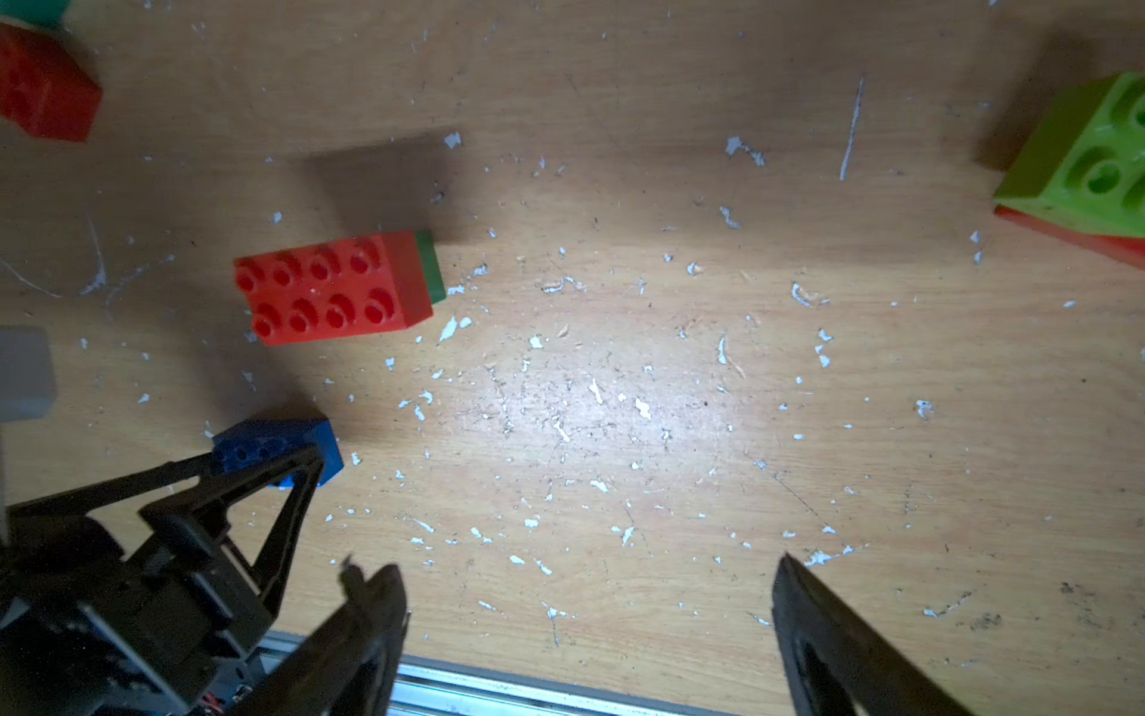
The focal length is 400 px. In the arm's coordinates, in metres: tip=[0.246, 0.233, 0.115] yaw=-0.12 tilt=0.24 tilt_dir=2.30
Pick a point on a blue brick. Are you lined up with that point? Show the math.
Blue brick: pixel (273, 443)
Where the gripper would land: (621, 395)
Error right in the picture ≈ -0.188 m
Error up in the picture ≈ -0.034 m
Picture right, in the arm's axes = (cos(yaw), sin(yaw)) = (cos(-0.12), sin(-0.12)) = (0.993, -0.120)
Picture up, in the arm's axes = (-sin(yaw), cos(yaw)) = (0.120, 0.993)
Move = error right · picture right + error up · picture up = -0.188 · (0.993, -0.120) + (-0.034) · (0.120, 0.993) = (-0.191, -0.011) m
Goal = tip + move = (0.246, 0.233) + (-0.191, -0.011) = (0.055, 0.222) m
Distance to move = √((-0.191)² + (-0.011)²) = 0.191 m
Lined up (within 0.02 m)? 0.191 ≥ 0.02, so no
